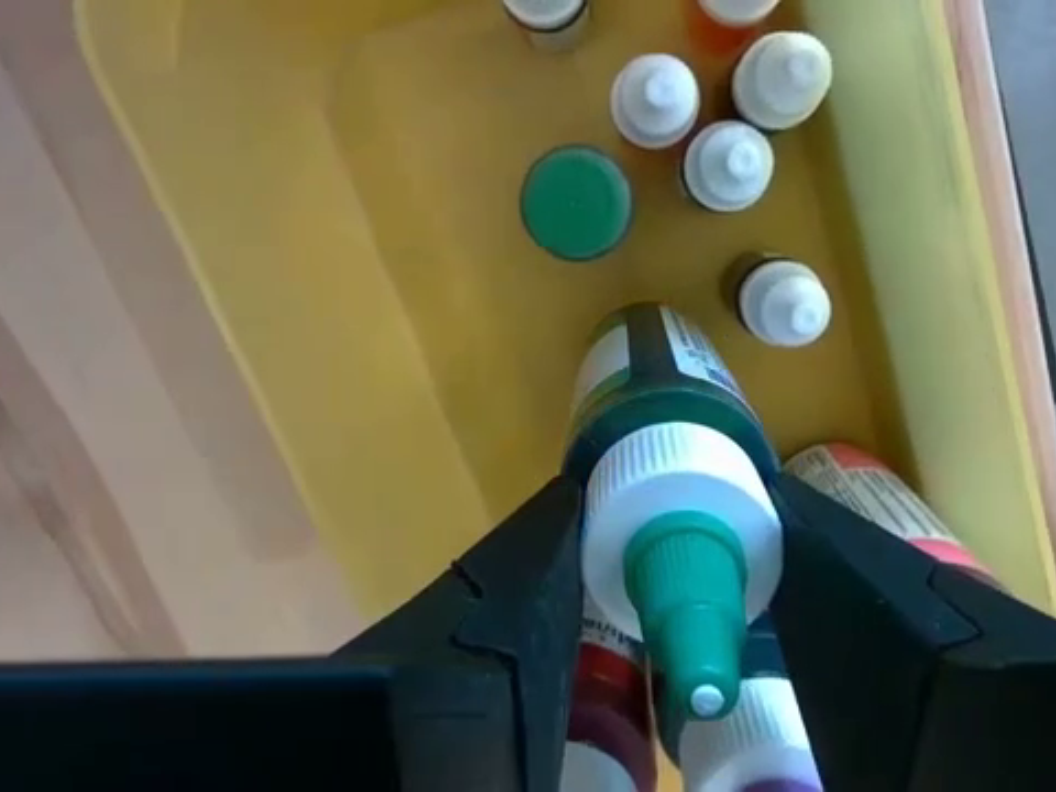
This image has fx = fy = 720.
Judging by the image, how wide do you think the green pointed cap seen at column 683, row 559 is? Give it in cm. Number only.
1.2
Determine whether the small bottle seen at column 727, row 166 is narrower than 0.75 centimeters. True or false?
False
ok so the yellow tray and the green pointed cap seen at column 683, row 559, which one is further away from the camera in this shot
yellow tray
